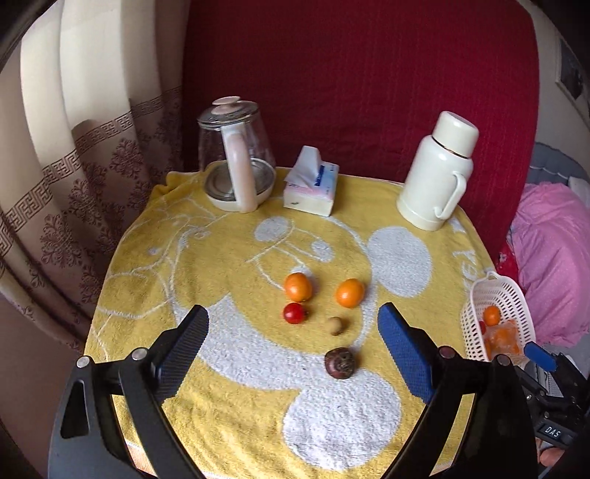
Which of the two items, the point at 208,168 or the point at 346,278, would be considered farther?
the point at 208,168

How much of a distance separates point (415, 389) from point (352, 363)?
20.2 cm

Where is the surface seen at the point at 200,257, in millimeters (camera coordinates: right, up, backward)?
(-150, -23, -350)

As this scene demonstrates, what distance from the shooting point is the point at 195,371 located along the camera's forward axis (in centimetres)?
23.9

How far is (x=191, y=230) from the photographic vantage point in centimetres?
38.1

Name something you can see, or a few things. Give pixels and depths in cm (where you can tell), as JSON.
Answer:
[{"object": "tissue pack", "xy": [314, 188], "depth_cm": 40.8}, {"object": "curtain", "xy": [74, 166]}, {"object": "yellow towel", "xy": [221, 258], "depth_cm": 35.3}, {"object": "dark brown fruit", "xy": [340, 363], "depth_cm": 24.0}, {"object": "red tomato", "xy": [295, 313], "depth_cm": 28.4}, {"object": "glass kettle", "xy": [236, 162]}]

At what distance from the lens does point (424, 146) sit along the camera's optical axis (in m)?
0.348

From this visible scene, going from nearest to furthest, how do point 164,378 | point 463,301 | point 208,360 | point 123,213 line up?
point 164,378 → point 208,360 → point 463,301 → point 123,213

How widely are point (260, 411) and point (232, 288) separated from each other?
18.0 cm

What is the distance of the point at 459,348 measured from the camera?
0.261 meters

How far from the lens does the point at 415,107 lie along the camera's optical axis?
2.230ft

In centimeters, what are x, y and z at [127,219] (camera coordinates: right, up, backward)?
(-58.2, 8.2, -64.0)

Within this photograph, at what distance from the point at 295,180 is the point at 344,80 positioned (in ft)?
1.939

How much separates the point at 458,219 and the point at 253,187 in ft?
1.608

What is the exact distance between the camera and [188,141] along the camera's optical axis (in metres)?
0.901

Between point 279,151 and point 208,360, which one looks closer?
point 208,360

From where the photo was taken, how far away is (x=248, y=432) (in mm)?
192

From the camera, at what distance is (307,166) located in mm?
445
